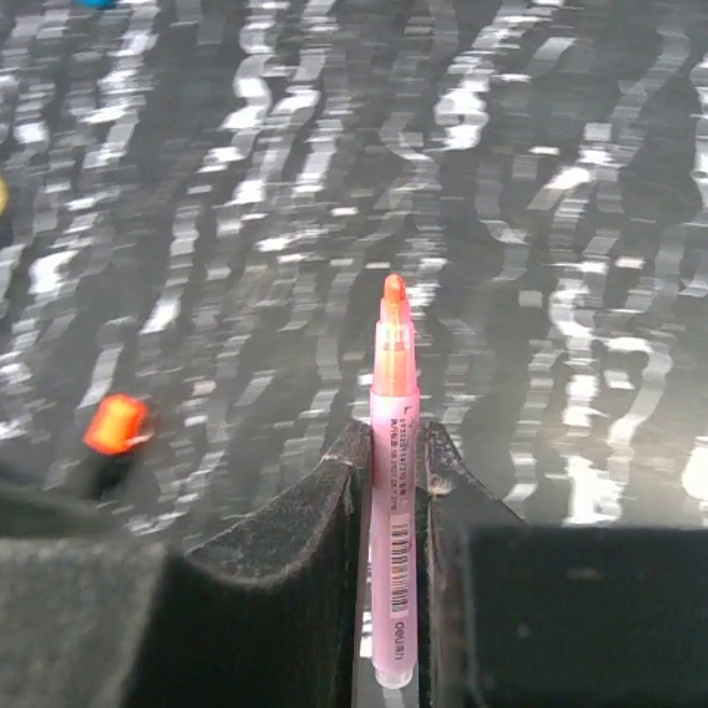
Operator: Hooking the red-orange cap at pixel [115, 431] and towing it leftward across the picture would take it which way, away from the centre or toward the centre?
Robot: away from the centre
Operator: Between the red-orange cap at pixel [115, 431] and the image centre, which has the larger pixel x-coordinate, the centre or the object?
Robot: the centre
